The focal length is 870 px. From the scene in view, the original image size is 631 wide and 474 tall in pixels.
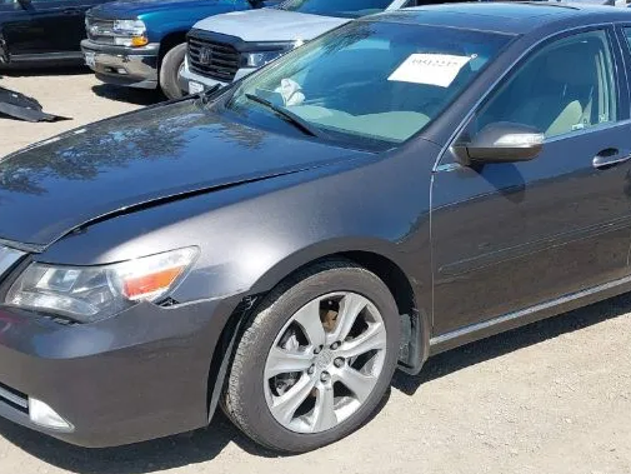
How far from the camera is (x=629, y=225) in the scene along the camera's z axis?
4164 millimetres

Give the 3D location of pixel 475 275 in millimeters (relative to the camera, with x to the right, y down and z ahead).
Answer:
(682, 165, 3682)

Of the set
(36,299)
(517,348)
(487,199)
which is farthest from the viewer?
(517,348)

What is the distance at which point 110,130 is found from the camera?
164 inches

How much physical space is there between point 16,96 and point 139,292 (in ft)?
25.4

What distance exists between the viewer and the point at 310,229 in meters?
3.19

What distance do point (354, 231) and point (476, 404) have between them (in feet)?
3.57

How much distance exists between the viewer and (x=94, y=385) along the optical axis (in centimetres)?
296

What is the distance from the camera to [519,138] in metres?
3.48

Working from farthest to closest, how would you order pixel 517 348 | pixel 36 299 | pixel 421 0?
pixel 421 0 > pixel 517 348 > pixel 36 299

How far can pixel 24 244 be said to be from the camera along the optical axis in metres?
3.14

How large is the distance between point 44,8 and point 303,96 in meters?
9.83

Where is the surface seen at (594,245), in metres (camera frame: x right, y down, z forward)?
(1.32, 0.04, 4.06)

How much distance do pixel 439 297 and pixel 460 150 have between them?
61cm

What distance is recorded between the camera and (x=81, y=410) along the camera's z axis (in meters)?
2.99

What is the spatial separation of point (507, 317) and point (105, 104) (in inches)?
342

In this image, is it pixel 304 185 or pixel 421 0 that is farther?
pixel 421 0

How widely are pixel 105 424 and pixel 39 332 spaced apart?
1.26 feet

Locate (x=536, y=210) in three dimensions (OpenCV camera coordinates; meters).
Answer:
(0.97, -0.12, 3.78)

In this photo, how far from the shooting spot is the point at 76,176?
3.52 metres

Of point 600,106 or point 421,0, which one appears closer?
point 600,106

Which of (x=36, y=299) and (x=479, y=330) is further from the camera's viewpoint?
(x=479, y=330)

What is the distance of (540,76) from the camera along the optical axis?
3937 millimetres
